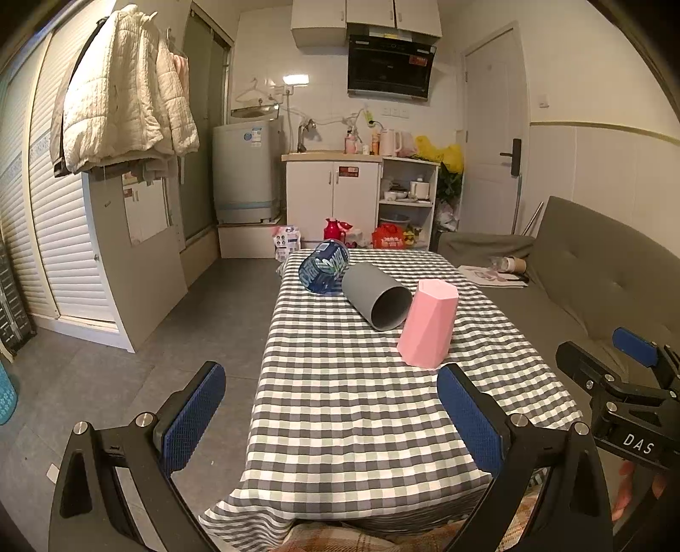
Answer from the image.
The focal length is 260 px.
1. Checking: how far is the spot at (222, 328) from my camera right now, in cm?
118.3
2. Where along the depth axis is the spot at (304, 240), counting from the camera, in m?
2.056
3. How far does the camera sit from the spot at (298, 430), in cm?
22.2
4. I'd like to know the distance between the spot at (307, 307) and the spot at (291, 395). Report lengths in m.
0.178
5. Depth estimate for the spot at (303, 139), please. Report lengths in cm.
202.7
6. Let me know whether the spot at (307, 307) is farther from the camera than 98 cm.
No
